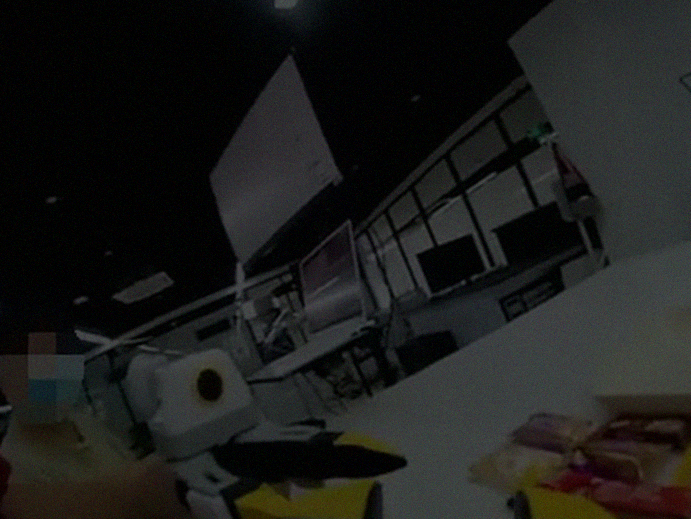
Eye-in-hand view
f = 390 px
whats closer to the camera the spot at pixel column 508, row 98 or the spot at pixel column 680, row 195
Between the spot at pixel column 508, row 98 and the spot at pixel column 680, row 195, the lens is nearest to the spot at pixel column 680, row 195.

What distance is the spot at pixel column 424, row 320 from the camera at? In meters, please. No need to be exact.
The camera sees the spot at pixel column 424, row 320 at a depth of 2.9 metres.

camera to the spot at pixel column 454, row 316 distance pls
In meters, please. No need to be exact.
The depth at the spot at pixel column 454, row 316 is 2.6 metres.

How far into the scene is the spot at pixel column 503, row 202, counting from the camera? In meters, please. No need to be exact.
Relative to the camera, the spot at pixel column 503, row 202 sits at a depth of 3.9 metres.

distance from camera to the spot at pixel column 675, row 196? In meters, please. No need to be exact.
The spot at pixel column 675, row 196 lies at roughly 1.8 metres from the camera.

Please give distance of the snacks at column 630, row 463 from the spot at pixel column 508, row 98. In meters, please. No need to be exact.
The snacks at column 630, row 463 and the spot at pixel column 508, row 98 are 3.9 metres apart.

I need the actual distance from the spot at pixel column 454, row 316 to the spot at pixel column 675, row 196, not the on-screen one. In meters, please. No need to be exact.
The 3D distance between the spot at pixel column 454, row 316 and the spot at pixel column 675, row 196 comes to 1.7 metres.

